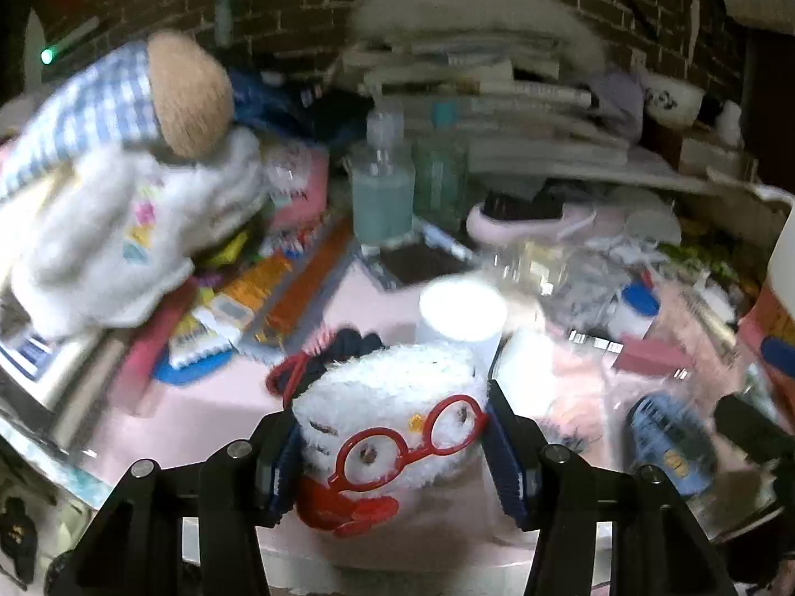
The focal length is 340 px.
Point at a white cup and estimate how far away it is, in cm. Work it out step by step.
Position in the image: (464, 311)
Edge pixels: (420, 296), (500, 337)
Size in the image = √((500 − 420)² + (337 − 296)²) = 90 px
Real size ≈ 3.9 cm
Distance from the camera = focal length × real size ÷ size in the image = 340 × 3.9 ÷ 90 = 14.7 cm
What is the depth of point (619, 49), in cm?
43.1
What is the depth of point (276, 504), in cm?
6.6
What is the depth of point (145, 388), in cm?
15.2
